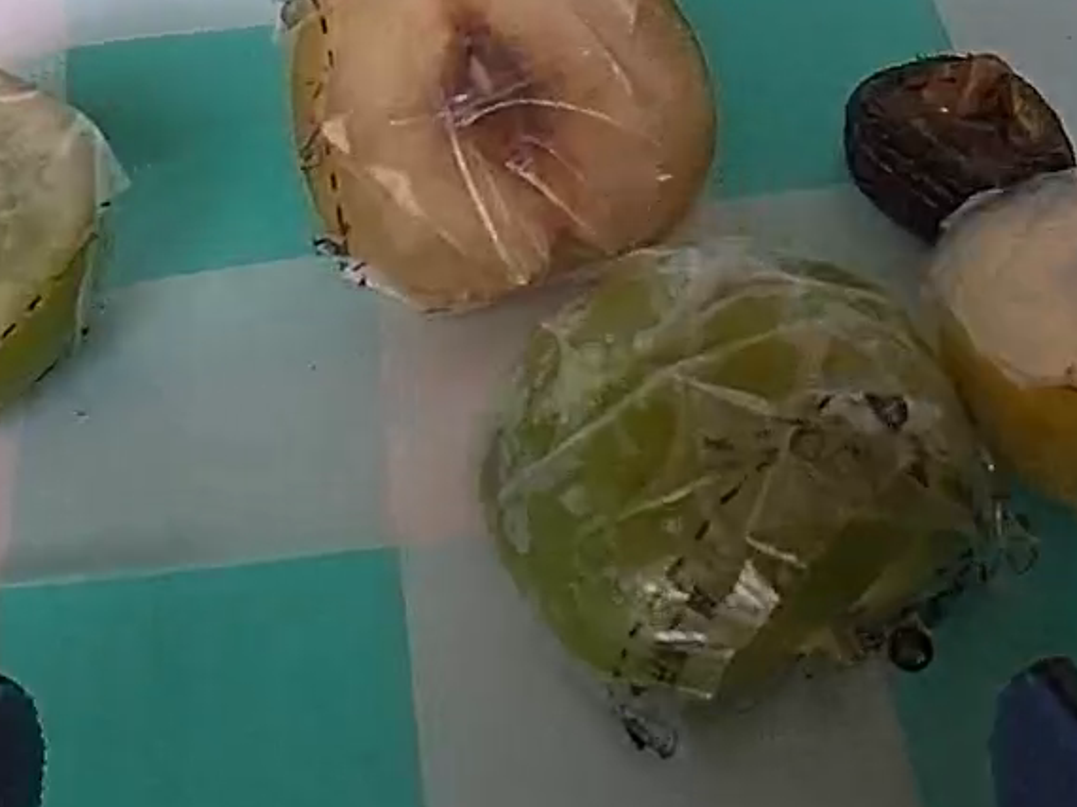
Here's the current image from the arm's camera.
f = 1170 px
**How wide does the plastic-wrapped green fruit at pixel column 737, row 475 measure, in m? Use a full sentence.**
From the image, the width of the plastic-wrapped green fruit at pixel column 737, row 475 is estimated at 0.054 m.

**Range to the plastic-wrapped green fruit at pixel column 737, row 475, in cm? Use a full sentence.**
Along the camera's viewing axis, the plastic-wrapped green fruit at pixel column 737, row 475 is 11.5 cm out.

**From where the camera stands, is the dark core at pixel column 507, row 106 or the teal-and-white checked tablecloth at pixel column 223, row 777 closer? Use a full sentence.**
Looking at the dark core at pixel column 507, row 106 and the teal-and-white checked tablecloth at pixel column 223, row 777, the camera sits closer to the teal-and-white checked tablecloth.

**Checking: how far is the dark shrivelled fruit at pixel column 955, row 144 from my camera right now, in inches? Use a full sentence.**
The dark shrivelled fruit at pixel column 955, row 144 appears at a camera distance of 6.7 in.

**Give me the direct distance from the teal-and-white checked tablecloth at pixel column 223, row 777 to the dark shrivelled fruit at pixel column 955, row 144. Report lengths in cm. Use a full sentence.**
A string stretched from the teal-and-white checked tablecloth at pixel column 223, row 777 to the dark shrivelled fruit at pixel column 955, row 144 would measure 13.8 cm.

